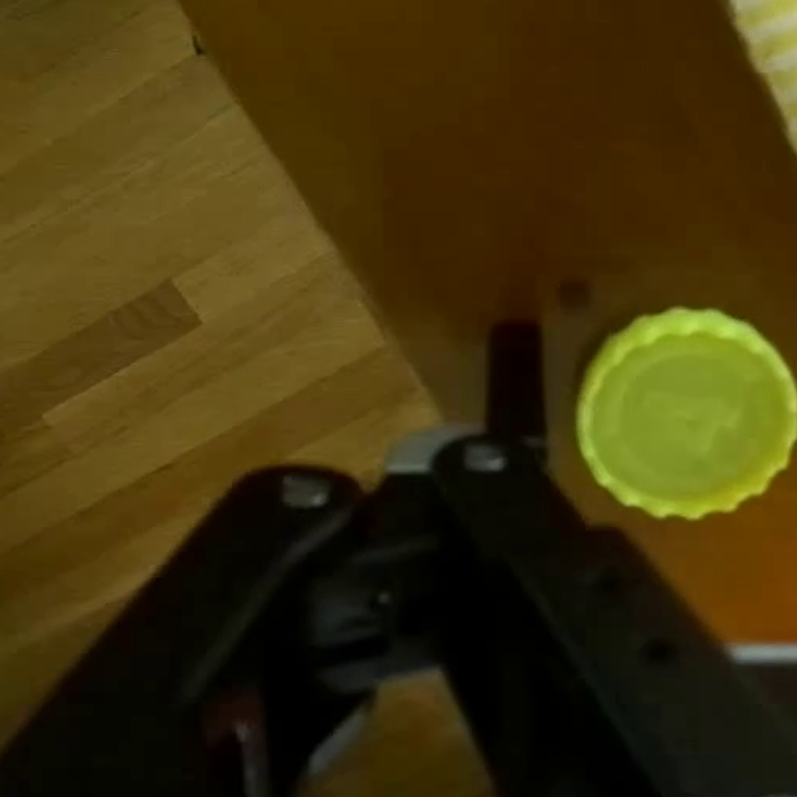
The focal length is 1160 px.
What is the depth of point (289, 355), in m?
1.162
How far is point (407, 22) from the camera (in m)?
0.151
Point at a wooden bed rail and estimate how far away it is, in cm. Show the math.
Location: (480, 32)
Opposite edges: (334, 248), (724, 0)
Size in the image = √((724 - 334)² + (248 - 0)²) = 462 px
True size ≈ 6.3 cm
Depth = focal length × true size / size in the image = 1160 × 6.3 / 462 = 15.8 cm
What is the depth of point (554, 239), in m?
0.162
